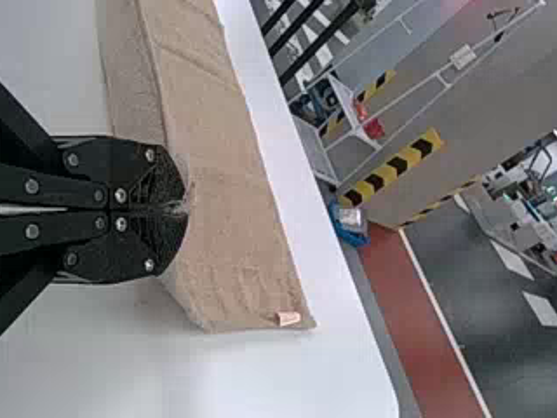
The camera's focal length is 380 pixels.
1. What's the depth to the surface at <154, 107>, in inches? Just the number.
16.6
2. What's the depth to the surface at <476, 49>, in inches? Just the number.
83.3
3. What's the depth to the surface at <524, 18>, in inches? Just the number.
71.6
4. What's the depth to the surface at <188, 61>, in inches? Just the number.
20.7
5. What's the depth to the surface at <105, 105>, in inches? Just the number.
16.0
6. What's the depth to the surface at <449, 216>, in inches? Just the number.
191.8
